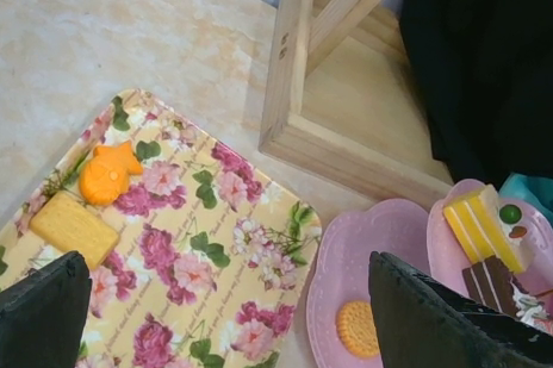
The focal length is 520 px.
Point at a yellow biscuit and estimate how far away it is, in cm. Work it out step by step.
Position in the image: (66, 224)
Opposite edges: (42, 207), (105, 255)
Span in pixels = sqrt((105 - 42)**2 + (255 - 207)**2) = 79 px
True span ~ 5.5 cm
Distance from the camera = focal length * true span / span in pixels = 520 * 5.5 / 79 = 36.2 cm
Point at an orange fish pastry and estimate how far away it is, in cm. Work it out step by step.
Position in the image: (105, 179)
Opposite edges: (91, 158), (128, 187)
Span in pixels = sqrt((128 - 91)**2 + (187 - 158)**2) = 47 px
True span ~ 3.4 cm
Distance from the camera = focal length * true span / span in pixels = 520 * 3.4 / 47 = 37.6 cm
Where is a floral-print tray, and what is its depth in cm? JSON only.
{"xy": [199, 278], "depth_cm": 39.8}
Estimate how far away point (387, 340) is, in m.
0.13
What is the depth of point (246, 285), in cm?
41.6
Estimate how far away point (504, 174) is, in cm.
58.4
